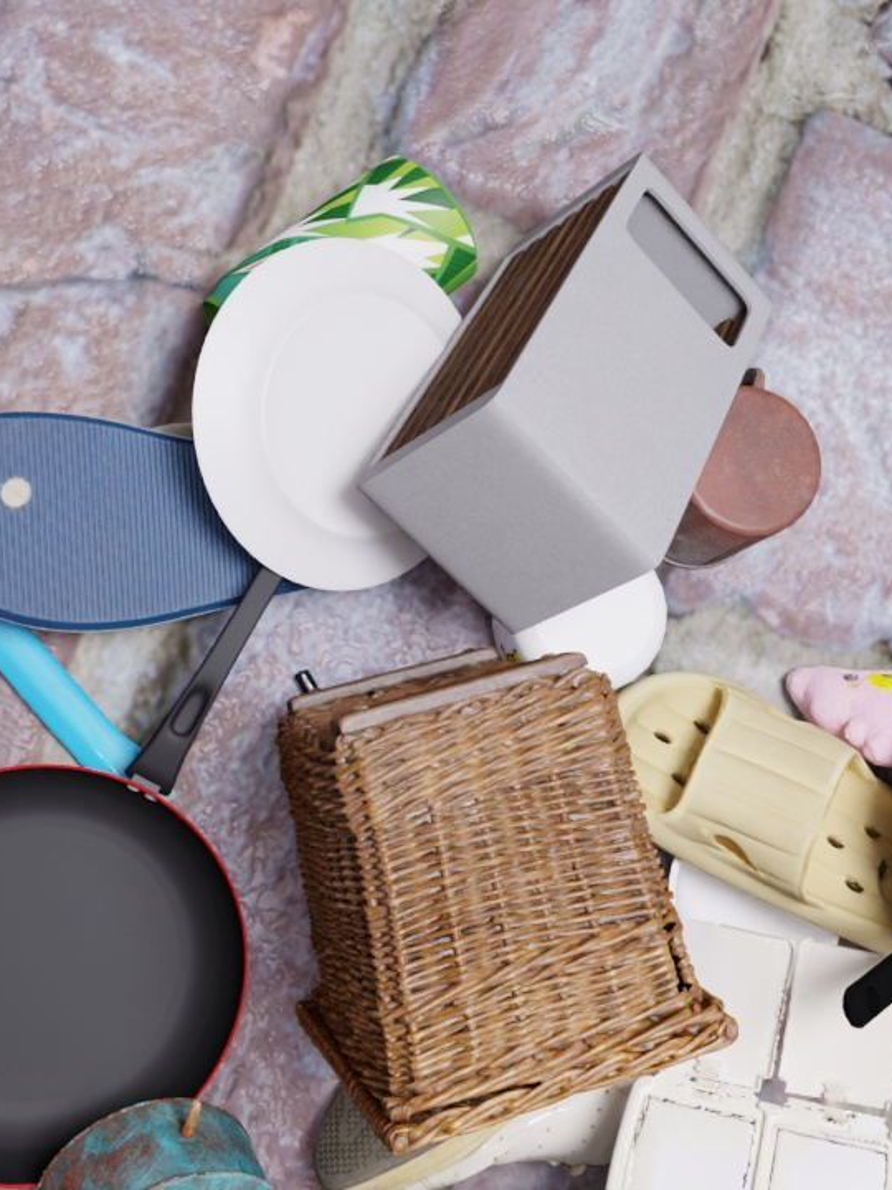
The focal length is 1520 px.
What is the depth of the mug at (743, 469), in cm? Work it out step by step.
Edges: (760, 373), (675, 567)
Real size ≈ 12.6 cm
Apparent size = √((760 − 675)² + (567 − 373)²) = 212 px
Distance = focal length × real size / apparent size = 1520 × 12.6 / 212 = 90.3 cm
